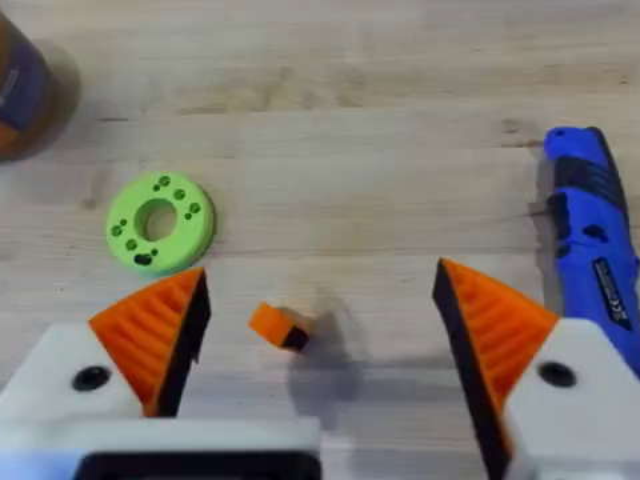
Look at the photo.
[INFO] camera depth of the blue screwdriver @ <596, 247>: 34.5 cm
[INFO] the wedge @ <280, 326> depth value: 31.0 cm
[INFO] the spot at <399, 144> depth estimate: 42.3 cm
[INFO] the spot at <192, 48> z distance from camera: 47.0 cm
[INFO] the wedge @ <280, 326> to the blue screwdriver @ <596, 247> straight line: 22.8 cm
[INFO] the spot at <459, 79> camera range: 43.2 cm
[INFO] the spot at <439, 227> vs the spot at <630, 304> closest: the spot at <630, 304>
